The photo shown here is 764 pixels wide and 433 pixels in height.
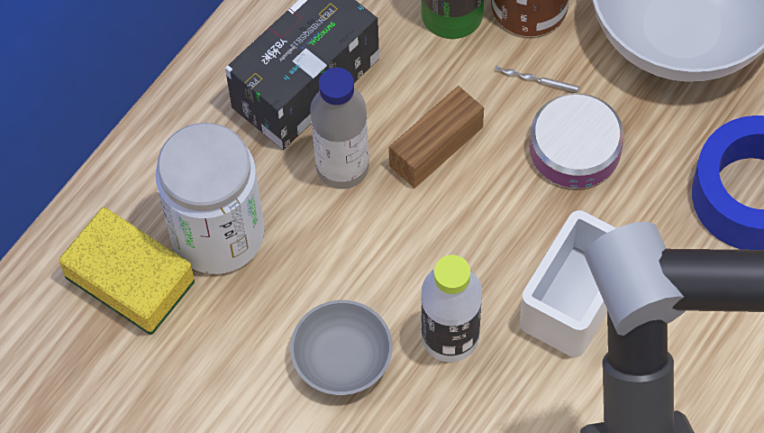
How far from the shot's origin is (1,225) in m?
2.300

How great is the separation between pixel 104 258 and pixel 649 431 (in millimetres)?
545

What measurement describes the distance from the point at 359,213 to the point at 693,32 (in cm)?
36.6

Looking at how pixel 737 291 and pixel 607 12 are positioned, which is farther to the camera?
pixel 607 12

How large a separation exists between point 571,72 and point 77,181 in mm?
473

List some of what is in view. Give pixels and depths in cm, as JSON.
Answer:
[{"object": "bin", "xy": [566, 290], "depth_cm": 189.5}]

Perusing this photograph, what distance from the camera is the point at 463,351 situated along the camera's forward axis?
6.083 ft

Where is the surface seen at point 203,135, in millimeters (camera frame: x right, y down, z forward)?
(-153, -69, 1813)

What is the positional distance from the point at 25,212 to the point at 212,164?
0.592 m

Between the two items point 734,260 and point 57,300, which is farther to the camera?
point 57,300

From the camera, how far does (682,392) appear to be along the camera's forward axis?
6.083 feet

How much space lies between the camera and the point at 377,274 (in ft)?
6.262

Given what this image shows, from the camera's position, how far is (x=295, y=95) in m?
1.904

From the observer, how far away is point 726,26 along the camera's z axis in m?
2.008

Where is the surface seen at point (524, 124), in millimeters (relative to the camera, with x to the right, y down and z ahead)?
(133, -85, 1972)

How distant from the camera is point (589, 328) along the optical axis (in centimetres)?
183.1

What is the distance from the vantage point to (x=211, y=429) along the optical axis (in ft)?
6.059
